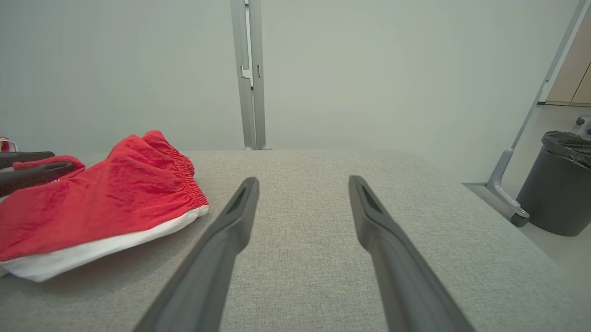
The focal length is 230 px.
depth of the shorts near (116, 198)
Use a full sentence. In camera coordinates, the shorts near (116, 198) has a depth of 21.2 centimetres.
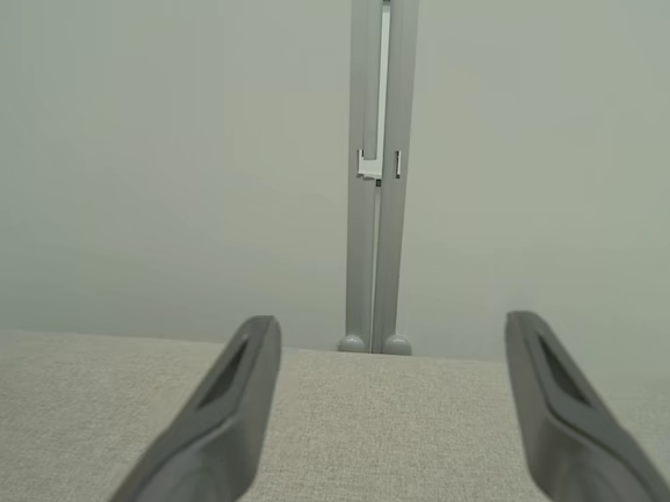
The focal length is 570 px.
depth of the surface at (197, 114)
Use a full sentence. In camera coordinates, the surface at (197, 114) has a depth of 74.1 centimetres.
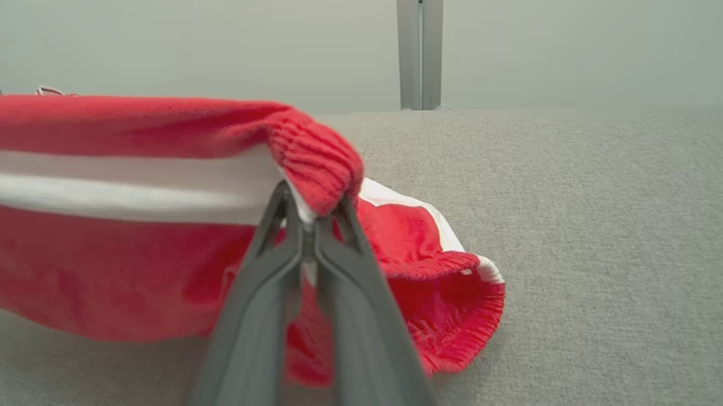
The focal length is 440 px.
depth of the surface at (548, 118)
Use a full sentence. In camera coordinates, the surface at (548, 118) has a depth of 47.5 centimetres.
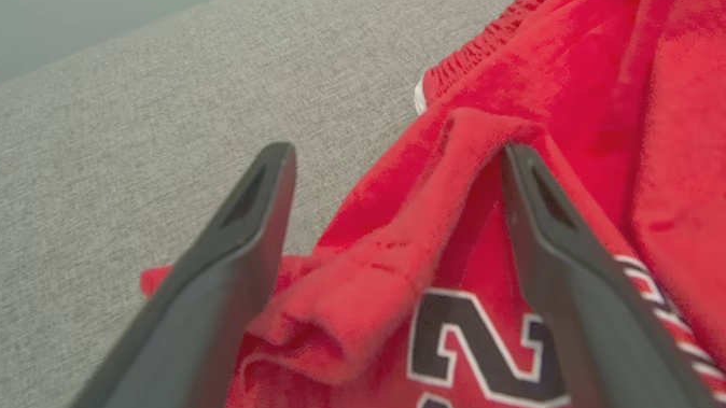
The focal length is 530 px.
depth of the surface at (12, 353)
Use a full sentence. In camera coordinates, the surface at (12, 353) has a depth of 16.9 centimetres.
